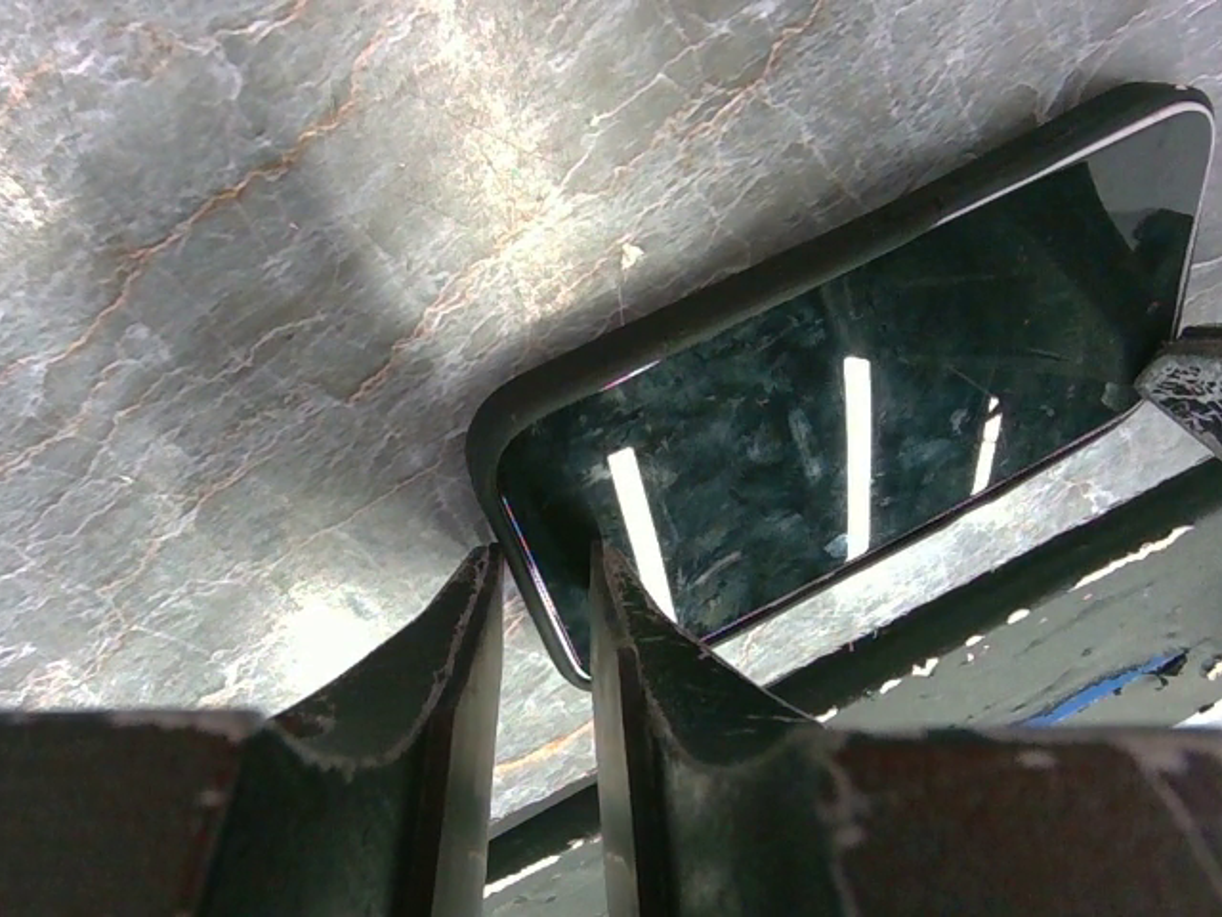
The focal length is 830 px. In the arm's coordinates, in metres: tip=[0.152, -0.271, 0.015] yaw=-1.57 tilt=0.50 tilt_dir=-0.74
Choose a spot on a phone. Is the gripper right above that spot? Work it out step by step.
Phone: at (787, 421)
Where the gripper would land: (545, 563)
Error right in the picture: about 0.046 m
Error up in the picture: about 0.022 m
Picture right, in the arm's axes = (cos(yaw), sin(yaw)) = (cos(-1.57), sin(-1.57)) = (0.001, -1.000)
Picture up, in the arm's axes = (-sin(yaw), cos(yaw)) = (1.000, 0.001)
Move = error right * picture right + error up * picture up = 0.046 * (0.001, -1.000) + 0.022 * (1.000, 0.001) = (0.022, -0.046) m
Goal = tip + move = (0.152, -0.271) + (0.022, -0.046) = (0.174, -0.317) m
Length of the move = sqrt(0.022^2 + (-0.046)^2) = 0.051 m
Lined up (within 0.02 m)? 0.051 >= 0.02, so no
